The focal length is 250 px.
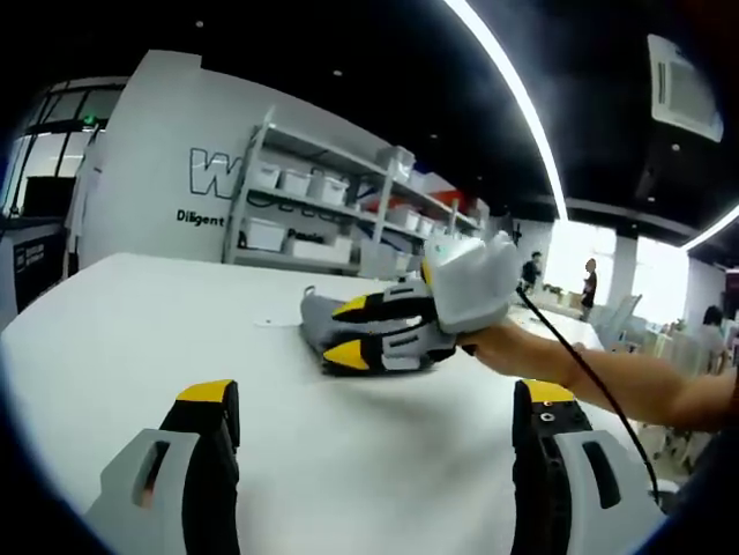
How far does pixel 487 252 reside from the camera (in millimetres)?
166

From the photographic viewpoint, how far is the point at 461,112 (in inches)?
98.64

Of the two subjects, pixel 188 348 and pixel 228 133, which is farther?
pixel 228 133

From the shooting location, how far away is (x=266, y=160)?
226.8 centimetres

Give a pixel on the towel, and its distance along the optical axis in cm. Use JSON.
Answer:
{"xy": [318, 310], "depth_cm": 34.9}

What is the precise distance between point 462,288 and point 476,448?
0.151 meters

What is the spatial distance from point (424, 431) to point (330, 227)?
3.007 m

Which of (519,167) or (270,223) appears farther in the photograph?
(519,167)

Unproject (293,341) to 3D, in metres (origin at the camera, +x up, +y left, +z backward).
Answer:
(-0.096, 0.121, -0.345)

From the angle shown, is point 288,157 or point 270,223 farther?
point 288,157

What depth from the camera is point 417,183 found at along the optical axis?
314.5 cm

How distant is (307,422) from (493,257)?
20.1 centimetres

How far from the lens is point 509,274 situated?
16.1cm

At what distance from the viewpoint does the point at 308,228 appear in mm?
2824

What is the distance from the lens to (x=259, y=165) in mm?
1847

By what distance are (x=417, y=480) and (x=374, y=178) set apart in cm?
314.0

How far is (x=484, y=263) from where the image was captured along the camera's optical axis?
6.46 inches

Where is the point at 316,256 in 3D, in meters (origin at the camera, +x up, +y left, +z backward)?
(0.219, 0.599, -2.505)
